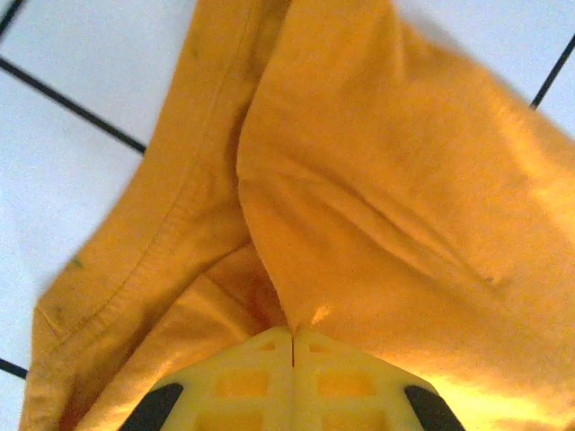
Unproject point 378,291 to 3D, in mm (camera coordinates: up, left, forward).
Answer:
(-30, -38, 144)

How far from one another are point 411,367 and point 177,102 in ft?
0.46

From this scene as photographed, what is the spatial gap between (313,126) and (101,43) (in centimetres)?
8.6

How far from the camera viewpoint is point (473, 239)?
15.5cm

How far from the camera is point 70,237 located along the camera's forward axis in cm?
13.7

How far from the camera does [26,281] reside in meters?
0.14

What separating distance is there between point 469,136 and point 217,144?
10.5cm

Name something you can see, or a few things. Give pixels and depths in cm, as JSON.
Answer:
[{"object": "stitched hem", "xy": [152, 260], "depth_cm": 13.7}]

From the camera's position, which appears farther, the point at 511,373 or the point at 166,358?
the point at 511,373

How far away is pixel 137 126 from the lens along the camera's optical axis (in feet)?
0.45

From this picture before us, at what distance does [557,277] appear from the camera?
162mm

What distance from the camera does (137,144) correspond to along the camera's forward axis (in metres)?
0.14

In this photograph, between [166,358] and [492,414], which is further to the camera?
[492,414]

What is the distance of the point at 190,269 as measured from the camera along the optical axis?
0.461 ft

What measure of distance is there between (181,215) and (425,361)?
0.12m

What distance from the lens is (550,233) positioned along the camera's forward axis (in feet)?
0.53

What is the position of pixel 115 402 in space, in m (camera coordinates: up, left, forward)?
(-0.067, 0.062, 0.128)
